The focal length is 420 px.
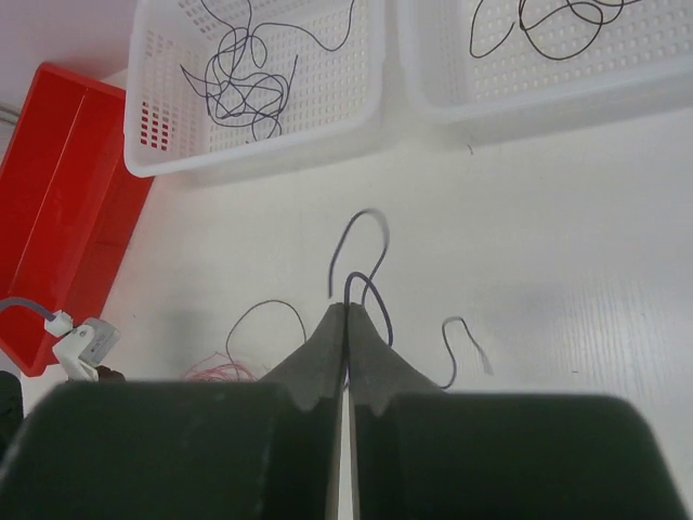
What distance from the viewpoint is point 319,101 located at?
0.557 meters

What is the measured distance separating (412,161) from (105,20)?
51.5cm

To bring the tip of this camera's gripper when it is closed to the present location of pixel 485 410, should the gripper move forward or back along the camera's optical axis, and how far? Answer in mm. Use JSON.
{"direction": "back", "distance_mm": 117}

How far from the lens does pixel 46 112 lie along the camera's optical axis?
0.729 meters

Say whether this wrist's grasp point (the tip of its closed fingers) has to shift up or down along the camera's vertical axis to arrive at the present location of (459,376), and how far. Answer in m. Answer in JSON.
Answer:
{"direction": "down", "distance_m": 0.104}

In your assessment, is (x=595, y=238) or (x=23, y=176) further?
(x=23, y=176)

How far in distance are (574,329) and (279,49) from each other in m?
0.520

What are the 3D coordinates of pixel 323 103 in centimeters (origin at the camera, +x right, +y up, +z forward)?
(-3.6, 20.4, 55.5)

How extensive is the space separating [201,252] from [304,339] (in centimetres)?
21.2

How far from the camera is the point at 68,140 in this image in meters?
0.774

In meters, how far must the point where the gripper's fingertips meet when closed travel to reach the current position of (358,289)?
0.351

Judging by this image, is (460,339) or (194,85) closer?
(460,339)

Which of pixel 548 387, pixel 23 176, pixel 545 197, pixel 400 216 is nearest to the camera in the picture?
pixel 548 387

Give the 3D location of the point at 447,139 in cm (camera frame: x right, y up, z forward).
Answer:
(11.4, 13.9, 49.2)

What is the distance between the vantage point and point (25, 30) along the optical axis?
2.098ft

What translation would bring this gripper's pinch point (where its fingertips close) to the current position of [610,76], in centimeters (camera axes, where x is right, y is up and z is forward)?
(20.8, 16.2, 18.4)

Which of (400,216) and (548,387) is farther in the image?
(400,216)

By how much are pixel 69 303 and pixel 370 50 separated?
0.543 metres

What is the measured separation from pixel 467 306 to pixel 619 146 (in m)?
0.220

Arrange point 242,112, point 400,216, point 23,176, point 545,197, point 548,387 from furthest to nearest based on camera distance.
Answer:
point 23,176, point 242,112, point 400,216, point 545,197, point 548,387

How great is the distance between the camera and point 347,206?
0.527 metres

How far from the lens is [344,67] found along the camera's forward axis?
55.1 cm

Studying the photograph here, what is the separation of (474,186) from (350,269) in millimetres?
171

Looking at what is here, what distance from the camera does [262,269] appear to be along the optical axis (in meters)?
0.560

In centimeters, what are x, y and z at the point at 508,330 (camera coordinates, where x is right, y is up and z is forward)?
(16.1, -7.3, 42.7)

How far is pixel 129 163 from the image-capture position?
0.529 meters

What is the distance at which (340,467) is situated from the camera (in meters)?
0.094
